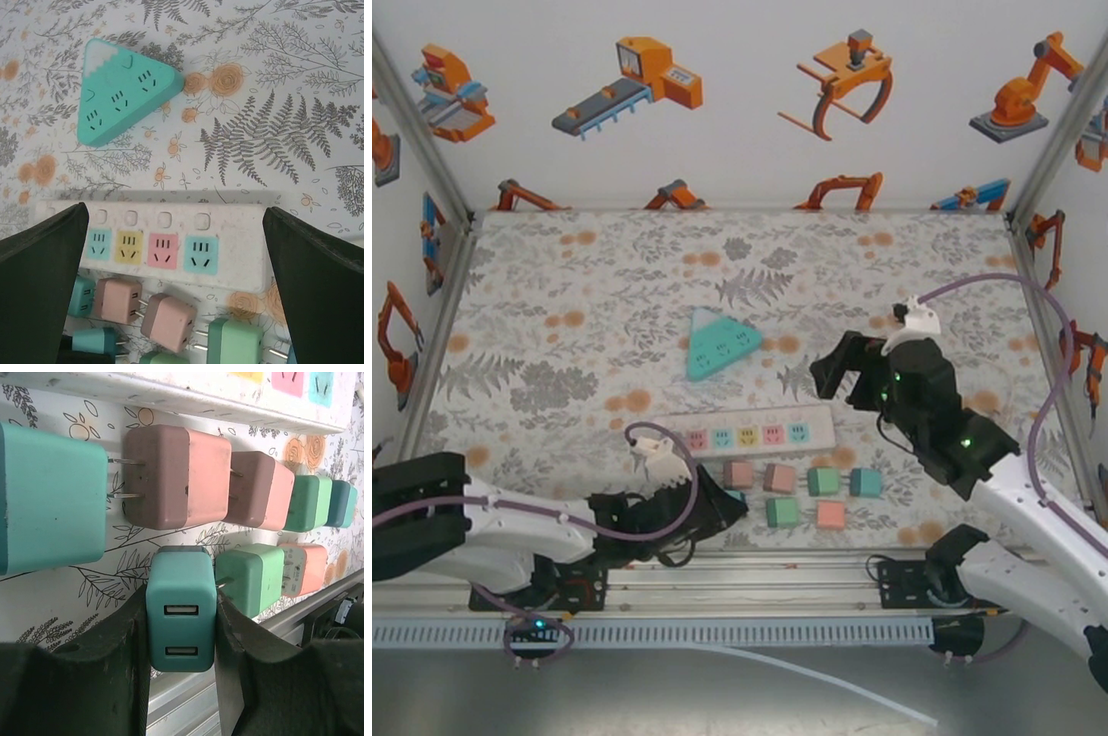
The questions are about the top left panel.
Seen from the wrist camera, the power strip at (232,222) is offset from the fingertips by 2.0 inches right.
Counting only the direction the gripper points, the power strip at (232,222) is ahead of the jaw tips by 2.8 inches.
